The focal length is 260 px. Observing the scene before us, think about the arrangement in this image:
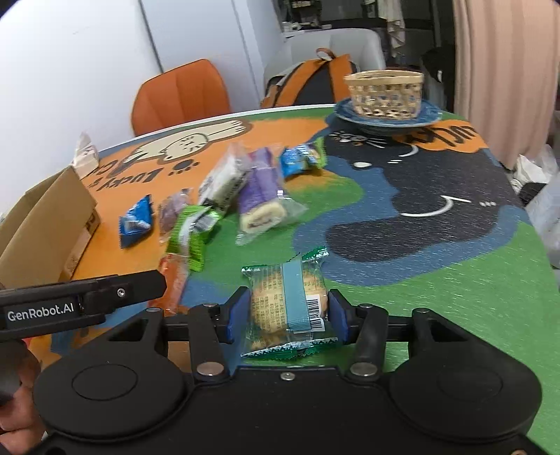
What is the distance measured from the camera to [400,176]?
0.255 metres

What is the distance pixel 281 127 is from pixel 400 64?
2699 millimetres

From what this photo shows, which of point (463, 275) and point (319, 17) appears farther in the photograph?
point (319, 17)

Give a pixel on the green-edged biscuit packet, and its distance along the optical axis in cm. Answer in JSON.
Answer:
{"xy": [288, 308], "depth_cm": 12.5}

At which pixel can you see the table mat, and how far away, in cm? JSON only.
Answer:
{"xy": [437, 298], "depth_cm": 15.0}

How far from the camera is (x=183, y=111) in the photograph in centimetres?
104.6

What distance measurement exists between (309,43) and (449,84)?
0.993 meters

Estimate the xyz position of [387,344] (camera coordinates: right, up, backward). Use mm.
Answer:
(58, -66, -134)

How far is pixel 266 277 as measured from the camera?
0.145 metres

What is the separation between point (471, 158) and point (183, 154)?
1.463 ft

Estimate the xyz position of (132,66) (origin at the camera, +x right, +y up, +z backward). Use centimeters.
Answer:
(-73.0, 77.4, -88.9)

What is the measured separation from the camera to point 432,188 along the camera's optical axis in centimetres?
23.1

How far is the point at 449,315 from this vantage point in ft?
0.454

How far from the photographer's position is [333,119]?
1.318 feet

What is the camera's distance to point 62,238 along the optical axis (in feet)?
0.741

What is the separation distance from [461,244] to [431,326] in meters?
0.133

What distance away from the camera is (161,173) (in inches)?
15.25

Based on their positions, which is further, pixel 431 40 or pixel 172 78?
pixel 431 40

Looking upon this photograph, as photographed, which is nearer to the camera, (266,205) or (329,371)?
(329,371)
